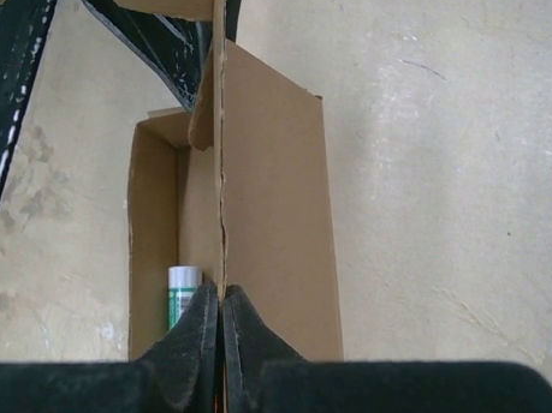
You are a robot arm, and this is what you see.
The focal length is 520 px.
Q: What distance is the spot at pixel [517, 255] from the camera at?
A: 11.6 in
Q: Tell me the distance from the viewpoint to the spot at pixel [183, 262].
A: 12.4 in
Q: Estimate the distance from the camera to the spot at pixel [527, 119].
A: 12.1 in
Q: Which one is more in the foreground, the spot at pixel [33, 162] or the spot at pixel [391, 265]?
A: the spot at pixel [391, 265]
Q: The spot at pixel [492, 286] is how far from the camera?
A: 11.5 in
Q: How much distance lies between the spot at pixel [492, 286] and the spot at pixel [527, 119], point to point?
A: 3.8 in
